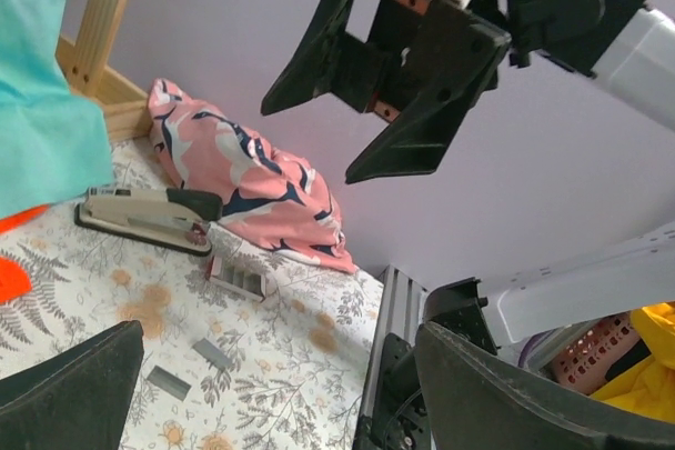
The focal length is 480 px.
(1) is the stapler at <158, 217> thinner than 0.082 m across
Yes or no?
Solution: Yes.
